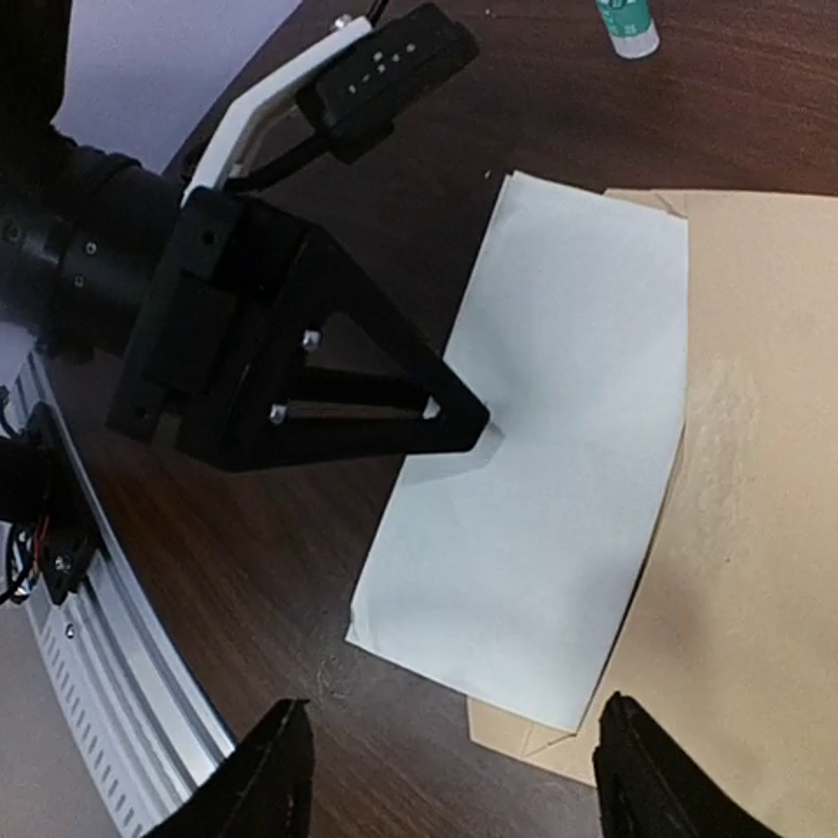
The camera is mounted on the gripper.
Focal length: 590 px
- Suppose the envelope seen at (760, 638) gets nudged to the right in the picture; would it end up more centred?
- No
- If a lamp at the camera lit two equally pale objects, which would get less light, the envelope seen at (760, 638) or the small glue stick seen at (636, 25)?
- The small glue stick
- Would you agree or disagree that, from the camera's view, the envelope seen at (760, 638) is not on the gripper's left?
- Agree
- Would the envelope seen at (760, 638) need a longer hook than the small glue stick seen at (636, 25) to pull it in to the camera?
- No
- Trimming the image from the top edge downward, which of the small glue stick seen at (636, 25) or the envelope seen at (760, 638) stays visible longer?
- The envelope
